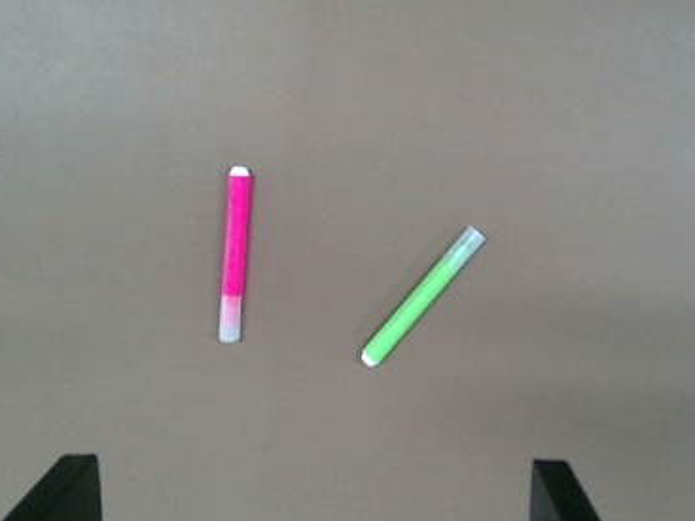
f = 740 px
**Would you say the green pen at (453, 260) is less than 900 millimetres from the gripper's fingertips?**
Yes

